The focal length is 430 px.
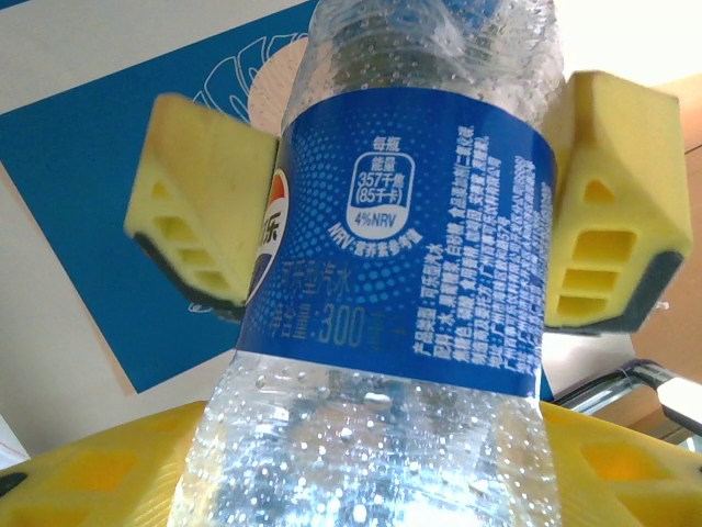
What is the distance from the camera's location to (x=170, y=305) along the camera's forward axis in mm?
630

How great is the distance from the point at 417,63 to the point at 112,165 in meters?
0.621

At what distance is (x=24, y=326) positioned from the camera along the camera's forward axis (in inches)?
23.21

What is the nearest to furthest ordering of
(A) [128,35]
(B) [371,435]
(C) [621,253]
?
1. (B) [371,435]
2. (C) [621,253]
3. (A) [128,35]

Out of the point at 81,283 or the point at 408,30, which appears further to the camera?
the point at 81,283

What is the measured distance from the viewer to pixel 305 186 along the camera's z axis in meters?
0.079

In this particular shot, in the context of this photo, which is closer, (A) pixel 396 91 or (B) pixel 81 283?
(A) pixel 396 91

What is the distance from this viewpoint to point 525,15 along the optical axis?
8.4 cm

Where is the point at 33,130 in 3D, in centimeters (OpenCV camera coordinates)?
(-41.9, -17.5, 56.2)

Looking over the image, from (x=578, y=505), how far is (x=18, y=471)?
3.35 inches

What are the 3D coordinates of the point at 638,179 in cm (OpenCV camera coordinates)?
(4.7, -1.4, 7.0)

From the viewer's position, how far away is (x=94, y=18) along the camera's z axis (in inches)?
22.05

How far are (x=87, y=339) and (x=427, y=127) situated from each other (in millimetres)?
678

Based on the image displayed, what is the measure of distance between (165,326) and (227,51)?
1.327 feet

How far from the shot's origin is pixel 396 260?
0.068 meters

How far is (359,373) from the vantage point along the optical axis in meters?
0.066

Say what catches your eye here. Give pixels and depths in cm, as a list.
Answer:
- blue label (417, 220): 6.9 cm

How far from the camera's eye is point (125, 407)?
63.6 cm
